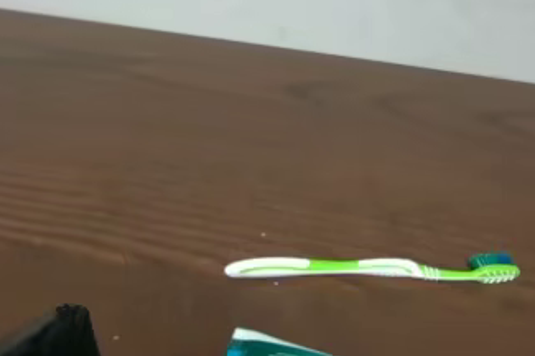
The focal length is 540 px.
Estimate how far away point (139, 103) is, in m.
0.47
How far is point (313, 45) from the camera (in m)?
0.61
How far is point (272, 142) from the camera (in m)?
0.45
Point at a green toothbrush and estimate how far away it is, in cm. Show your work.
Location: (494, 269)
Edge pixels: (226, 273), (517, 267)
Size in the image = sqrt((517 - 226)^2 + (273 - 267)^2) = 291 px
True size: about 18.8 cm
Distance from the camera = focal length * true size / size in the image = 540 * 18.8 / 291 = 34.9 cm
